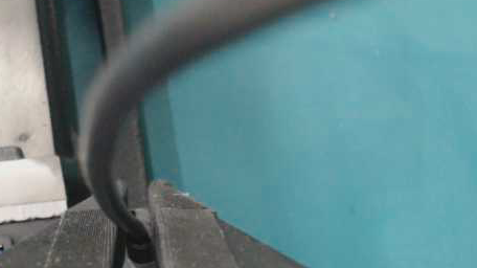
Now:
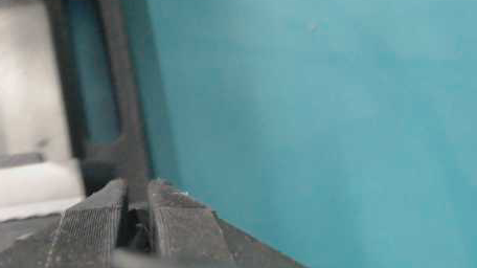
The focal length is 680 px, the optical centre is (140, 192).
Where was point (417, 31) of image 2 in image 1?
[449, 26]
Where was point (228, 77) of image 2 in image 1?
[237, 70]
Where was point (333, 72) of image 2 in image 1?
[355, 68]
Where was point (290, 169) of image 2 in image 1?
[305, 175]
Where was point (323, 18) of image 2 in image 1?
[345, 7]
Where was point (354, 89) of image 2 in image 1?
[378, 88]
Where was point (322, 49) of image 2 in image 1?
[343, 42]
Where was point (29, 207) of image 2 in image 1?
[3, 211]
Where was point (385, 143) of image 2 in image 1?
[412, 150]
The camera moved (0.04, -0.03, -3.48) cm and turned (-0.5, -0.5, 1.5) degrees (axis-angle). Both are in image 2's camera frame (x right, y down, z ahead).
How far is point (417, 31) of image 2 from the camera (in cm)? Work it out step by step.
Match in image 1: (449, 26)
Lens distortion: small
With the camera's turn undone = (449, 26) rotated by (0.5, 0.5, -1.5) degrees = (452, 11)
Shift in x = 452 − 417 = 35 px
Pixels from centre = 452 − 140 = 312 px
Depth = (focal length × move right − pixels from centre × move ahead) ÷ shift = (680 × 0.04 − 312 × (-3.48)) ÷ 35 = (27.2 − (-1085.76)) ÷ 35 = 1112.96 ÷ 35 = 31.8 cm
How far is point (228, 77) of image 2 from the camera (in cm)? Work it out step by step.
Match in image 1: (237, 70)
Lens distortion: small
With the camera's turn undone = (237, 70) rotated by (0.5, 0.5, -1.5) degrees = (240, 61)
Shift in y = 61 − 77 = -16 px
Pixels from centre = 61 − 192 = -131 px
Depth = (focal length × move down − pixels from centre × move ahead) ÷ shift = (680 × (-0.03) − (-131) × (-3.48)) ÷ (-16) = (-20.4 − 455.88) ÷ (-16) = -476.28 ÷ (-16) = 29.8 cm
